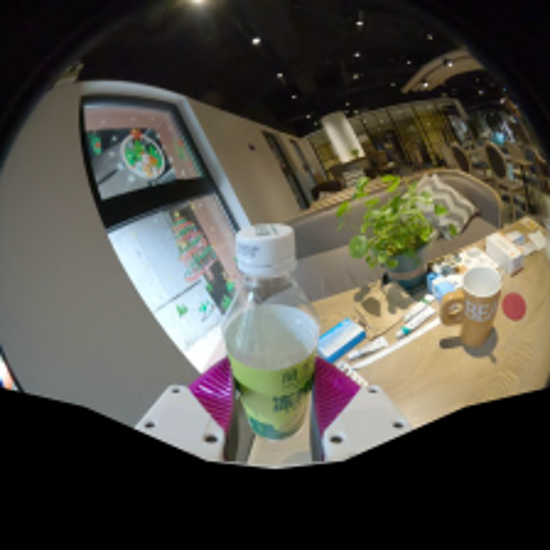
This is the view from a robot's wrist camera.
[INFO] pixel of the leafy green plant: <394, 229>
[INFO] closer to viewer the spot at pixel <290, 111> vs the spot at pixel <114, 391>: The spot at pixel <114, 391>.
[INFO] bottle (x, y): <271, 344>
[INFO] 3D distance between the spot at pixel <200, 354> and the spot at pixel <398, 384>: 104 centimeters.
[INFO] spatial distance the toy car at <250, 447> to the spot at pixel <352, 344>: Not found.
